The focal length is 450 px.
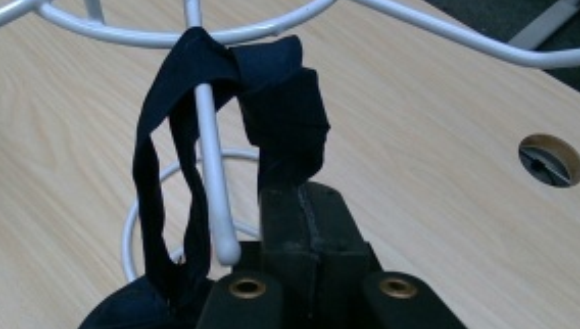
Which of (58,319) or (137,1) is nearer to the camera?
(58,319)

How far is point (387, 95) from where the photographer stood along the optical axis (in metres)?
0.37

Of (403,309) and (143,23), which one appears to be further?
(143,23)

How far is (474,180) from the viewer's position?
1.103 ft

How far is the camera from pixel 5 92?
1.109 ft

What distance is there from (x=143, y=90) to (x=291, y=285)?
304 mm

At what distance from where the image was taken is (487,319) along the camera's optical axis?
280 mm

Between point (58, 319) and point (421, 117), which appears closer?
point (58, 319)

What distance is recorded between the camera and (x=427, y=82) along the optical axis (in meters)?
0.39

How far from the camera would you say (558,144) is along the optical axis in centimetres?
36.8

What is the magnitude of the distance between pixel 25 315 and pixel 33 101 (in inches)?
6.72

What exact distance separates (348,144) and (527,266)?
14.7 cm

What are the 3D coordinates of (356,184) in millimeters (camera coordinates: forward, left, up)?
(323, -47, -15)

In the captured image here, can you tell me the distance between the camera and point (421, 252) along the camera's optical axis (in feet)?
0.99

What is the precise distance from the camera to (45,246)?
0.27 m

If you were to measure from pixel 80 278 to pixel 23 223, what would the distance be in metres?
0.06

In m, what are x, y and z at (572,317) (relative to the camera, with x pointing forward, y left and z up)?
(0.288, -0.178, -0.097)
